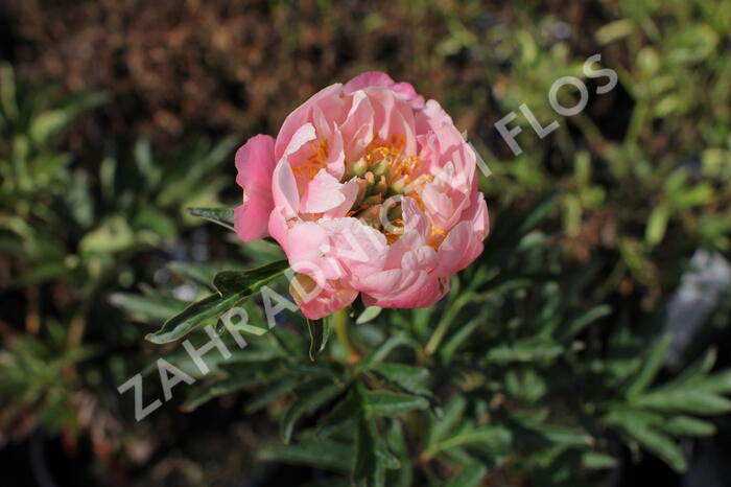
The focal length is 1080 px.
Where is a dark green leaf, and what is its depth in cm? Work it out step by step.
Pixel: (312, 455)
Opposite edges: (261, 453), (352, 457)
Size in pixels = √((352 - 261)² + (457 - 453)²) = 91 px
Real size ≈ 4.9 cm
Depth = focal length × real size / size in pixels = 1080 × 4.9 / 91 = 58.2 cm
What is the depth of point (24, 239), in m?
0.749
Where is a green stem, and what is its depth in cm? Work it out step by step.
Pixel: (345, 335)
Opposite edges: (337, 311), (354, 363)
Size in pixels = √((354 - 337)² + (363 - 311)²) = 55 px
Real size ≈ 2.5 cm
Depth = focal length × real size / size in pixels = 1080 × 2.5 / 55 = 49.1 cm
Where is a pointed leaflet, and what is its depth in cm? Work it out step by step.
Pixel: (218, 300)
Opposite edges: (150, 341), (285, 260)
Size in pixels = √((285 - 150)² + (341 - 260)²) = 157 px
Real size ≈ 6.2 cm
Depth = focal length × real size / size in pixels = 1080 × 6.2 / 157 = 42.6 cm
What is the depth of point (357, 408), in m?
0.493
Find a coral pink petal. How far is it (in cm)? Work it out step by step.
Pixel: (255, 187)
Opposite edges: (250, 240), (258, 135)
Size in pixels = √((258 - 250)² + (240 - 135)²) = 105 px
Real size ≈ 4.2 cm
Depth = focal length × real size / size in pixels = 1080 × 4.2 / 105 = 43.2 cm
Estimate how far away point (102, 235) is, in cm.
74.0
